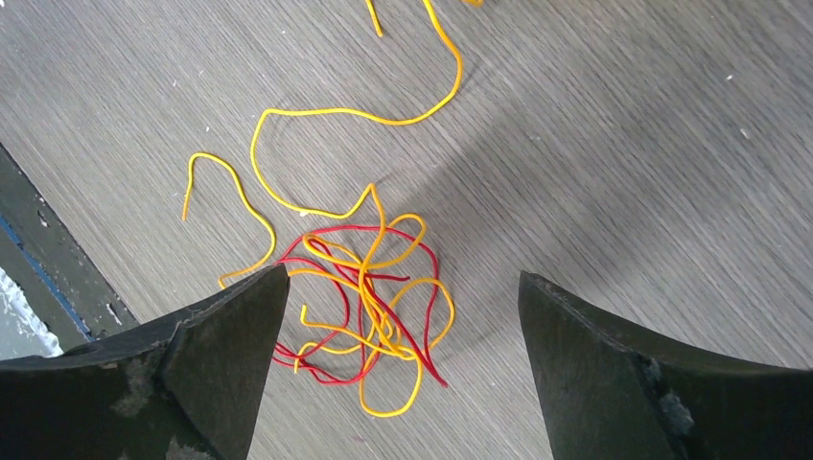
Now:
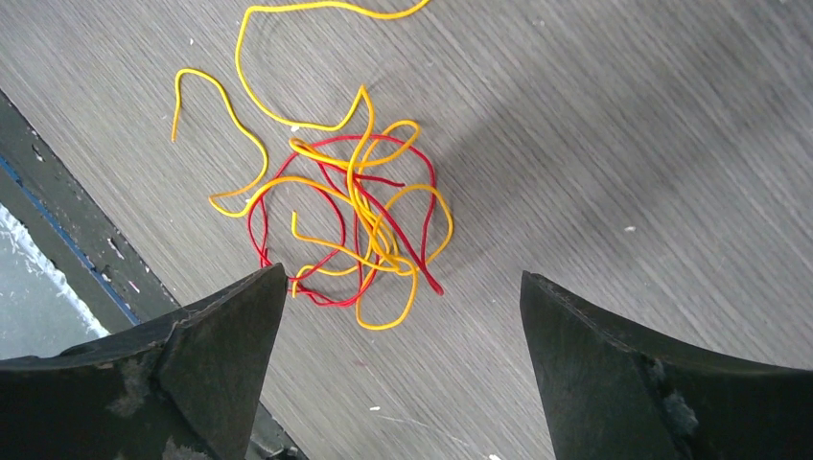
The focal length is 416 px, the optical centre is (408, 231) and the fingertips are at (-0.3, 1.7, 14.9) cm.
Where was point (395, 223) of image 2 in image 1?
[399, 320]
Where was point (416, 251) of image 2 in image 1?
[419, 342]
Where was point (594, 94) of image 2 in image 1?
[586, 202]
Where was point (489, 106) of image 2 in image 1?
[490, 206]
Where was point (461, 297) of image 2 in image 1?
[461, 379]
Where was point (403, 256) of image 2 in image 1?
[406, 346]
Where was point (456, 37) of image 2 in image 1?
[460, 144]
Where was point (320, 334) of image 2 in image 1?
[320, 409]
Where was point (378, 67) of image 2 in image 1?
[386, 165]
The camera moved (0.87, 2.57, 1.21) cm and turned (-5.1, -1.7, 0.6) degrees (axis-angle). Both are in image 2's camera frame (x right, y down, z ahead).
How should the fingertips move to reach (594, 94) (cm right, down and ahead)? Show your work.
Same point in image 1: (586, 202)
Lens distortion: small
Corrected for the turn = (586, 202) rotated by (5.1, 1.7, -0.6) degrees = (602, 162)
Parallax in y = 162 - 94 = 68 px
Pixels from centre = 162 - 231 = -69 px
Depth = (focal length * move down - pixels from centre * move ahead) / parallax = (416 * 2.57 - (-69) * 1.21) / 68 = (1069.12 - (-83.49)) / 68 = 1152.61 / 68 = 17.0 cm
Right of the camera = (x - centre x) * depth / focal length = (594 - 408) * 17.0 / 416 = 7.6 cm
Down from the camera = (y - centre y) * depth / focal length = (94 - 231) * 17.0 / 416 = -5.6 cm
Offset = (right, down, depth) - fingertips = (7.6, -5.6, 17.0) - (-0.3, 1.7, 14.9) = (7.9, -7.3, 2.1) cm
Between the fingers? no
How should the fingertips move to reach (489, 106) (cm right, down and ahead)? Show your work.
Same point in image 1: (490, 206)
Lens distortion: small
Corrected for the turn = (490, 206) rotated by (5.1, 1.7, -0.6) degrees = (503, 167)
Parallax in y = 167 - 106 = 61 px
Pixels from centre = 167 - 231 = -64 px
Depth = (focal length * move down - pixels from centre * move ahead) / parallax = (416 * 2.57 - (-64) * 1.21) / 61 = (1069.12 - (-77.44)) / 61 = 1146.56 / 61 = 18.8 cm
Right of the camera = (x - centre x) * depth / focal length = (489 - 408) * 18.8 / 416 = 3.7 cm
Down from the camera = (y - centre y) * depth / focal length = (106 - 231) * 18.8 / 416 = -5.6 cm
Offset = (right, down, depth) - fingertips = (3.7, -5.6, 18.8) - (-0.3, 1.7, 14.9) = (4.0, -7.3, 3.9) cm
Between the fingers? no
